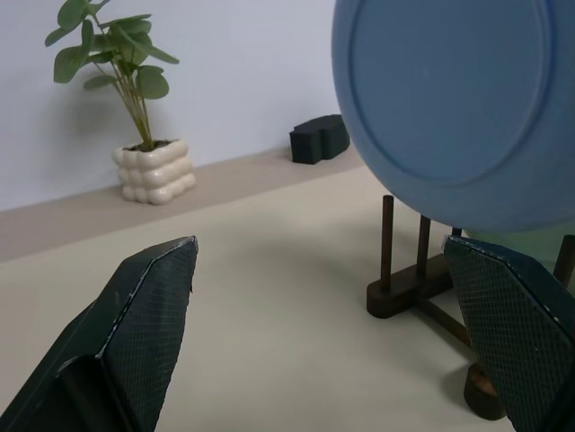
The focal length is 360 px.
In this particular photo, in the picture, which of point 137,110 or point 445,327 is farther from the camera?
point 137,110

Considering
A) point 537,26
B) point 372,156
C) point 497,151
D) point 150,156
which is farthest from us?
point 150,156

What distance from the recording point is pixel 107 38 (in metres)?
0.467

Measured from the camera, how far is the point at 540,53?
0.424 feet

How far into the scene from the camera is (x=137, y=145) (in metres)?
0.554

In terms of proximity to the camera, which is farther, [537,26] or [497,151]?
[497,151]

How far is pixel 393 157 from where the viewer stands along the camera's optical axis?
222mm

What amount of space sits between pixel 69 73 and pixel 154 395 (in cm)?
46.9

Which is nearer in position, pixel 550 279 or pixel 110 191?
pixel 550 279

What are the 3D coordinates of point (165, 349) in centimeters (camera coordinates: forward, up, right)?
(7.7, -2.9, -2.6)

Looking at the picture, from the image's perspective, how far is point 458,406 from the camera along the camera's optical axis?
0.194 metres

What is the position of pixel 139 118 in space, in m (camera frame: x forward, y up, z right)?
(0.517, 0.141, -0.214)

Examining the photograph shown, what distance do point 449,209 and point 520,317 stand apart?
0.136 metres

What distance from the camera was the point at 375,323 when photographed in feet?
0.856

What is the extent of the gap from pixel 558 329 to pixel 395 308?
21.4 cm

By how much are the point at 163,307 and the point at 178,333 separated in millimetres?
12

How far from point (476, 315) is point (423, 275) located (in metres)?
0.205

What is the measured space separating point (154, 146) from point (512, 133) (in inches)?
19.99

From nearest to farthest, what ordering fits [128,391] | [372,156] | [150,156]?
[128,391] < [372,156] < [150,156]

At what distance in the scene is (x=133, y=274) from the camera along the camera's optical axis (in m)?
0.071

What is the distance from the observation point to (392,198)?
23.7 cm

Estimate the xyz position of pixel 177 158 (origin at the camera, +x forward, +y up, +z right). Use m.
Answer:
(0.536, 0.085, -0.165)

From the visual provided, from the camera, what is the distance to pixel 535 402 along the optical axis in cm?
6.5
